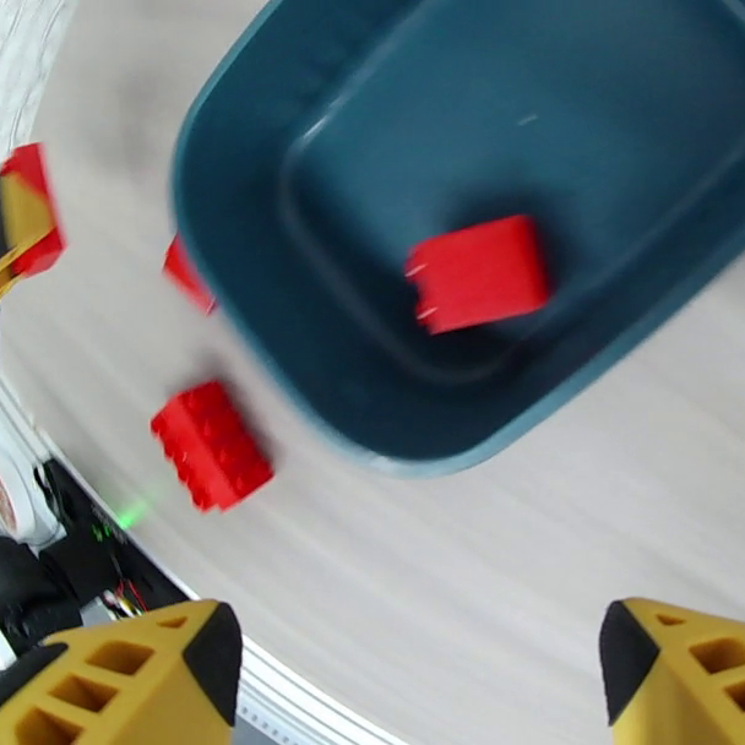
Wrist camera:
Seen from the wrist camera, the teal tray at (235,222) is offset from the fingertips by 8.0 cm to the left.
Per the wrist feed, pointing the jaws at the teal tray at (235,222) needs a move up.
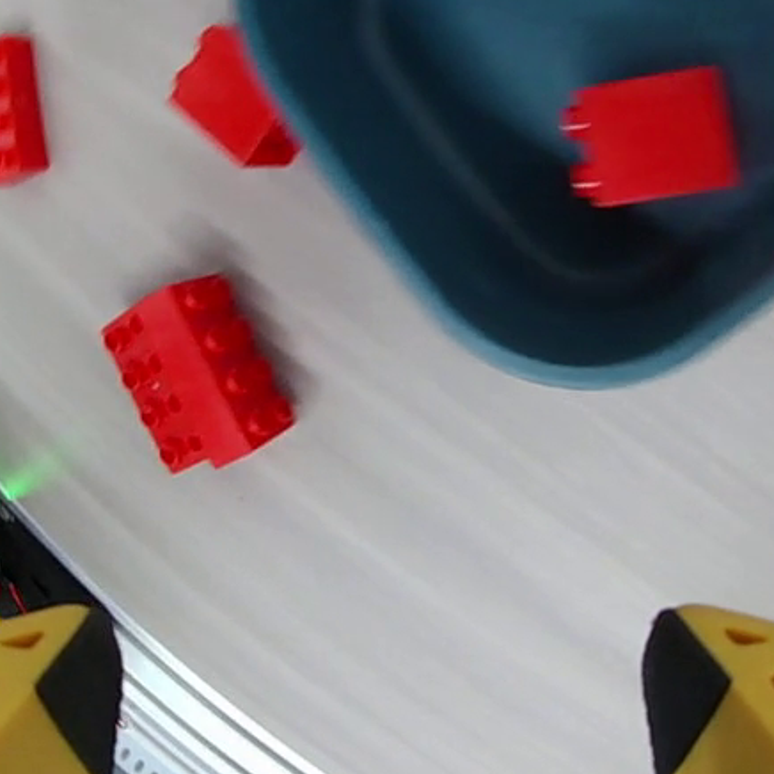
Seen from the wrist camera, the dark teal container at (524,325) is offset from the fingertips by 3.1 cm to the right.
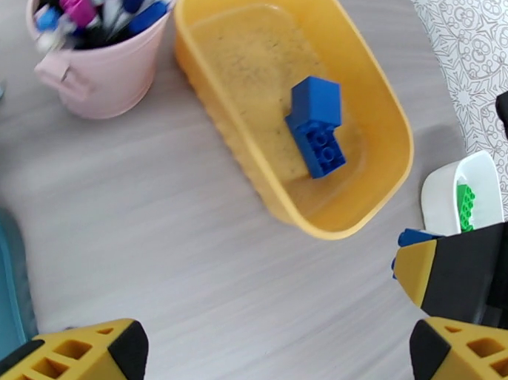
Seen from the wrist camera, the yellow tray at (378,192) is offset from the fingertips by 9.8 cm to the right.
